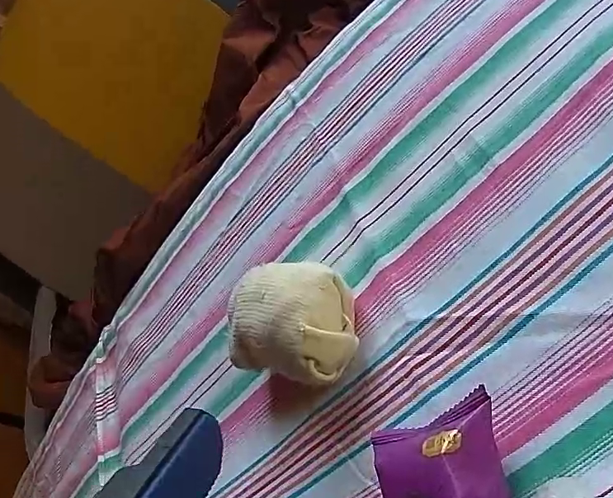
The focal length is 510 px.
Question: How far off is pixel (360, 185) from pixel (422, 235)? Report lengths in mm. Digits only.
Answer: 63

Question: Work out how far pixel (308, 194) is from the camera's viewpoint. Report lengths in mm. Digits only.
Answer: 320

Question: Pixel (422, 235) is how far from the camera? Report lengths in mm. Digits only.
Answer: 234

Question: Can you tell how far pixel (452, 349) is from the camera? Report lengths in mm. Digits only.
Answer: 197

Question: How far off is pixel (385, 470) from whoever took this picture? Report lengths in mm. Digits only.
Answer: 163

